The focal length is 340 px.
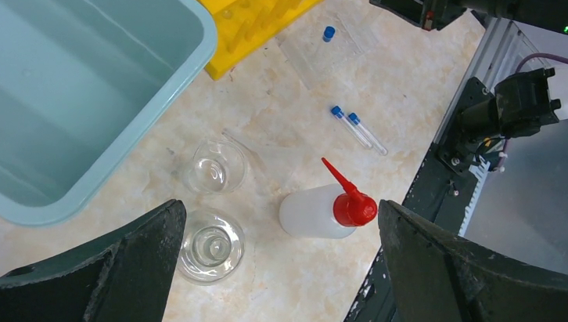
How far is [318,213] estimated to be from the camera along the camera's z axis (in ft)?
1.163

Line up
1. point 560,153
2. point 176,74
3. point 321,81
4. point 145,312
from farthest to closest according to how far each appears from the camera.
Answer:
point 560,153 > point 321,81 > point 176,74 > point 145,312

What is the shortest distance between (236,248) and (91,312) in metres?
0.281

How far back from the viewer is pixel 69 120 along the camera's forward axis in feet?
1.165

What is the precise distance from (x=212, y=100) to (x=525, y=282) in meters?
0.402

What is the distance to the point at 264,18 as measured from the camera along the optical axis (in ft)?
1.459

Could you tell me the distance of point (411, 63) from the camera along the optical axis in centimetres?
58.7

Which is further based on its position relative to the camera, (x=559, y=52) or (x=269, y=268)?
(x=559, y=52)

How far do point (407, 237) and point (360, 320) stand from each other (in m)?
0.393

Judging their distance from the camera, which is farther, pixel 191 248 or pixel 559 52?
pixel 559 52

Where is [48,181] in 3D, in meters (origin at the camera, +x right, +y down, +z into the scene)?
(-0.238, 0.020, 0.335)

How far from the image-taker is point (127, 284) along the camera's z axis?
0.307 ft

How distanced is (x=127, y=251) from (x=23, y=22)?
0.391m

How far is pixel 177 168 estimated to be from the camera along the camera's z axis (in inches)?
15.56

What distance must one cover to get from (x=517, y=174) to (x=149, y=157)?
655 millimetres

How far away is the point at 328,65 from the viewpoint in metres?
0.513

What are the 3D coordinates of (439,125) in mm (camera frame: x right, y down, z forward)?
(268, -61, 586)

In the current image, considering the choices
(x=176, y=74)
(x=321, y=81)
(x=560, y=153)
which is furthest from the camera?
(x=560, y=153)

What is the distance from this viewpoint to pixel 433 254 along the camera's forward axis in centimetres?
9.6

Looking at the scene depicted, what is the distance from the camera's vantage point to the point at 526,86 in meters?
0.479

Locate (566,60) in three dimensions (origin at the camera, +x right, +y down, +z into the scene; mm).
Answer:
(612, -217, 736)

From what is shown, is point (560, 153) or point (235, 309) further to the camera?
point (560, 153)
